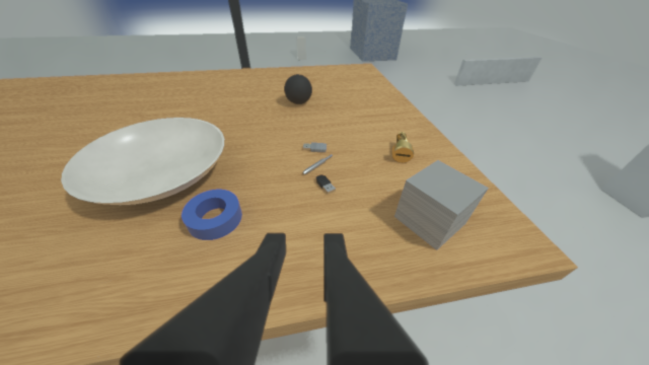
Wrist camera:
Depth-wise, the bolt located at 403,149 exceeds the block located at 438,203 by 12.0 centimeters.
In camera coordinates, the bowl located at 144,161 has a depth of 35.6 centimeters.
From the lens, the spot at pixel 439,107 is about 212.9 centimeters away.
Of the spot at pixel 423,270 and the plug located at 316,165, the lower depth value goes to the spot at pixel 423,270.
